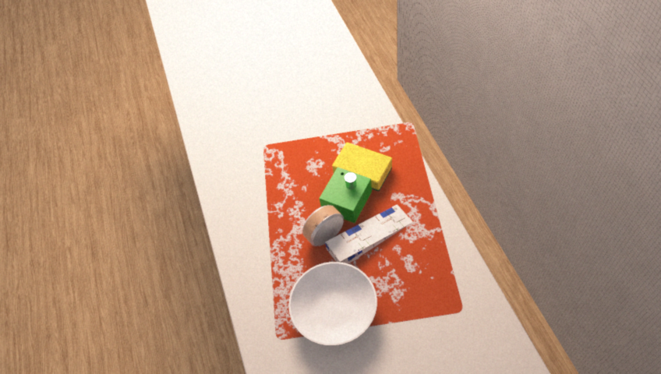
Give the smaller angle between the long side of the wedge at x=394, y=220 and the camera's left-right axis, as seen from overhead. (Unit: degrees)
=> 33
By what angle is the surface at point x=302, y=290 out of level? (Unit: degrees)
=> 53
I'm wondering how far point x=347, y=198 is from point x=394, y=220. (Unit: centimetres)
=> 11.1
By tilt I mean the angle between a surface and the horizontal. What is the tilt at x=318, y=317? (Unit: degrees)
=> 3
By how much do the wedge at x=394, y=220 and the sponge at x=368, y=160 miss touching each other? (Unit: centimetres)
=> 5.0
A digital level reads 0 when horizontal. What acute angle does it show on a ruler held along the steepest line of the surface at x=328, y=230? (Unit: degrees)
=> 90
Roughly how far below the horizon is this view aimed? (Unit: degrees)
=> 55
